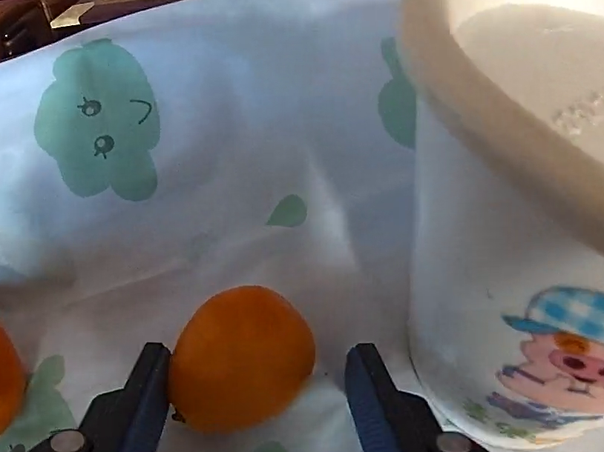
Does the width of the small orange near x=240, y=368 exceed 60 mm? No.
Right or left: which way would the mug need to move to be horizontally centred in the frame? Left.
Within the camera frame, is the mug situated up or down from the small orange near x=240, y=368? Up.
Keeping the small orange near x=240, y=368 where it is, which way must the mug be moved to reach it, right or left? Left.
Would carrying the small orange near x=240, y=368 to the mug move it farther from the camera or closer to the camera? Closer.
